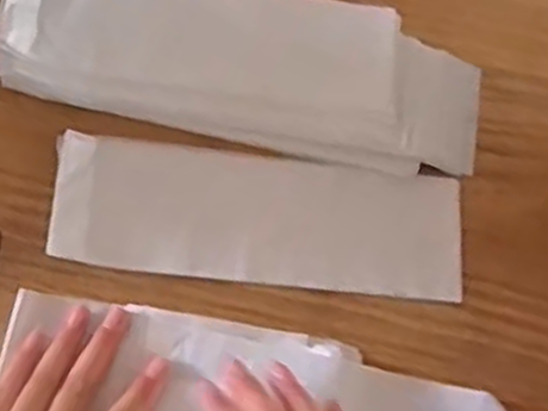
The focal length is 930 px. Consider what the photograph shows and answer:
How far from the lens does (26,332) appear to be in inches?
20.81

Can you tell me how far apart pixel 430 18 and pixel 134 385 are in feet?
1.051

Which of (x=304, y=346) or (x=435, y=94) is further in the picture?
(x=435, y=94)

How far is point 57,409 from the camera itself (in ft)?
1.656

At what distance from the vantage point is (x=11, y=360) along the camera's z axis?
1.710 feet

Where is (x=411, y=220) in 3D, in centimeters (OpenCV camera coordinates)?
(8.4, 0.9, 58.5)

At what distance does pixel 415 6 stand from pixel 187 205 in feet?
0.715

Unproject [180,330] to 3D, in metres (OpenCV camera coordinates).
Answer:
(-0.054, 0.072, 0.539)

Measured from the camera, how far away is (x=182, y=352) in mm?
535

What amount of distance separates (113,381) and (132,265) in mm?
70

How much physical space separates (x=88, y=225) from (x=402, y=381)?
0.670 feet

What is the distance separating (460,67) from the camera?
24.52 inches

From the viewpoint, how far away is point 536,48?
64.3 cm

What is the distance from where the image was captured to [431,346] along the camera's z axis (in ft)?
1.827

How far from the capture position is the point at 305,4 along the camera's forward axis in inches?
23.61

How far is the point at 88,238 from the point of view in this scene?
551 mm

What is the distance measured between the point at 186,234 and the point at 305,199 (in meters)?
0.077

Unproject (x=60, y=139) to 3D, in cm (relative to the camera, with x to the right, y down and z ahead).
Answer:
(-13.1, -4.0, 55.8)

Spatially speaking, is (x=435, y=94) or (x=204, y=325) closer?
(x=204, y=325)

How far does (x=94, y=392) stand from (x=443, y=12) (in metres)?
0.346
